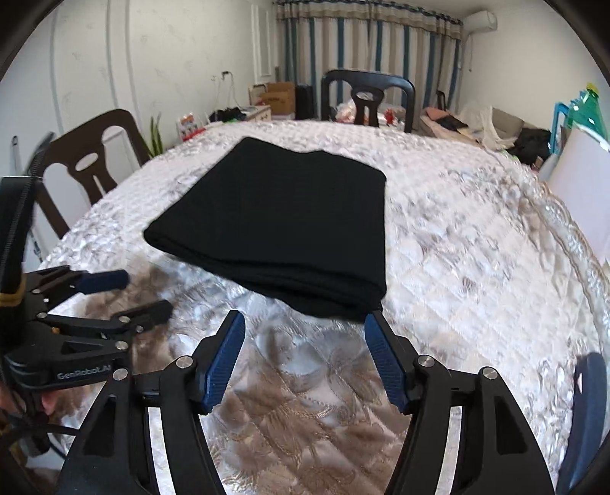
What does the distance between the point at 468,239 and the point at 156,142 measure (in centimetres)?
179.1

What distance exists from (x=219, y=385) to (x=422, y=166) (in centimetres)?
42.0

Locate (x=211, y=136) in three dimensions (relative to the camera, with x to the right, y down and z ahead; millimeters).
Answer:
(-231, -303, 509)

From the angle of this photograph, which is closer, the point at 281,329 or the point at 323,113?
the point at 281,329

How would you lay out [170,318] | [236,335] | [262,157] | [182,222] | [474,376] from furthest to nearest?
1. [262,157]
2. [182,222]
3. [170,318]
4. [236,335]
5. [474,376]

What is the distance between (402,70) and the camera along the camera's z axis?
2584 millimetres

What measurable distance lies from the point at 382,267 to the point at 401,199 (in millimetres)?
158

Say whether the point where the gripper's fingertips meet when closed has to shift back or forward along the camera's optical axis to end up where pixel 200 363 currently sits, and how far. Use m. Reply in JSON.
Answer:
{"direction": "back", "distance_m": 0.055}

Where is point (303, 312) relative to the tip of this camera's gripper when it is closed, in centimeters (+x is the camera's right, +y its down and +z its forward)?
(-0.1, 0.2, 2.8)

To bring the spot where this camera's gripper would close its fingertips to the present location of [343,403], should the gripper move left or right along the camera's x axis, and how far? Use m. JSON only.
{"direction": "right", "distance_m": 0.022}

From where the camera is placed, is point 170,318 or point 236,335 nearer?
point 236,335

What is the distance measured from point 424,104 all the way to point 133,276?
4.290 m

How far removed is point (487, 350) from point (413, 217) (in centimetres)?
16.2

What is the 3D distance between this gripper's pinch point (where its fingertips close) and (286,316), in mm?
32

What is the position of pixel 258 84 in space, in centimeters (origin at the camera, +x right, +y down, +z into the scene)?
(-61.1, -236.9, 256.5)

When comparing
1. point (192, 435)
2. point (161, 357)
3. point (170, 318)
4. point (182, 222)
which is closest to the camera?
point (192, 435)

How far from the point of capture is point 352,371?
0.422 feet

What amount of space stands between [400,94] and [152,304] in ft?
13.701

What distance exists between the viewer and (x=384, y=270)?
147 mm

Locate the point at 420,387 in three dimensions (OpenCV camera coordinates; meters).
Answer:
(0.041, 0.045, 0.065)

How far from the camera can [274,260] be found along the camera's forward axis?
14.8cm

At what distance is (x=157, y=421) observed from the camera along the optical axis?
0.324 feet

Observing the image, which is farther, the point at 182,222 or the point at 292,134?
the point at 292,134

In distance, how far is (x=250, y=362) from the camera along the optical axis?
134mm

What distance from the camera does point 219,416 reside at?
0.354 feet

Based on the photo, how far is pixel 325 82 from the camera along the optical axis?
742mm

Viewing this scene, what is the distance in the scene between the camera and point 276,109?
108.63 inches
